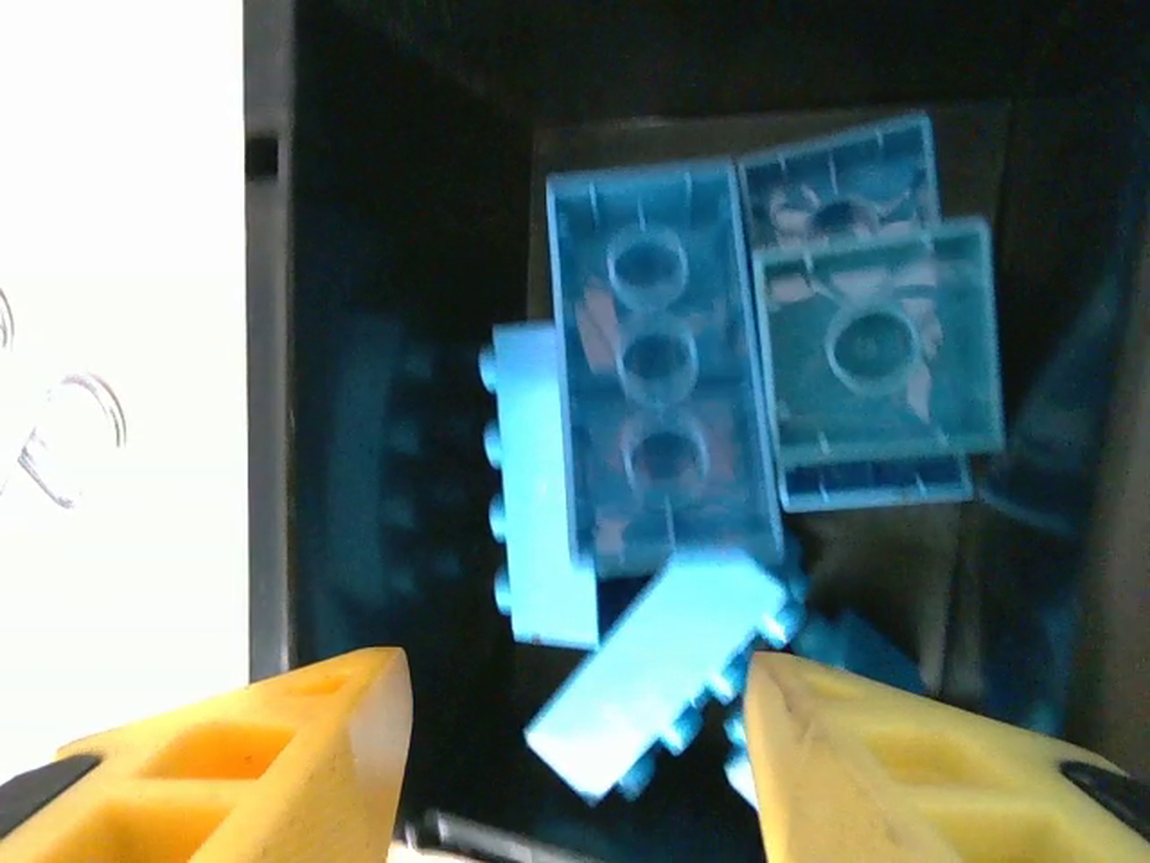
Do you know how wide the blue lego at (665, 394) is, in mm? Answer in JSON.
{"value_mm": 35}

Determine the length of the blue lego at (665, 394). In mm, please. Answer in JSON.
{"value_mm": 67}

